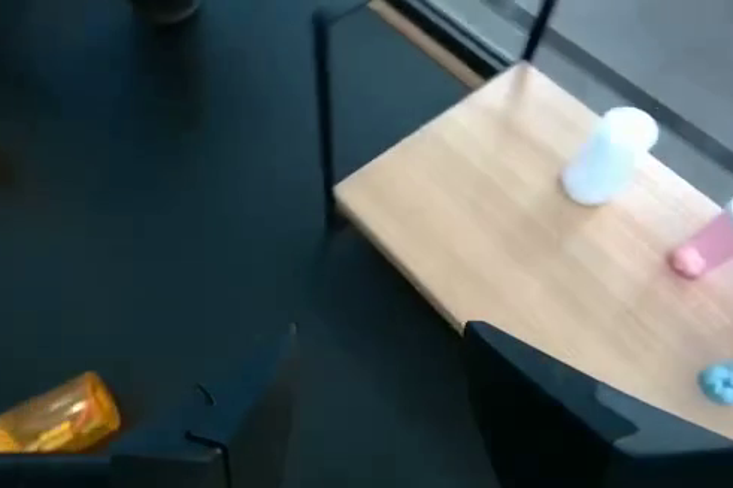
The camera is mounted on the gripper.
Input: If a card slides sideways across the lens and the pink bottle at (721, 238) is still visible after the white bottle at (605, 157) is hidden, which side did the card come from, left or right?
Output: left
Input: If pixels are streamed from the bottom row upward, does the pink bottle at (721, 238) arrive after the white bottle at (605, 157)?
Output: no
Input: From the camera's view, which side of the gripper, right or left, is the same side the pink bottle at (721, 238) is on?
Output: right
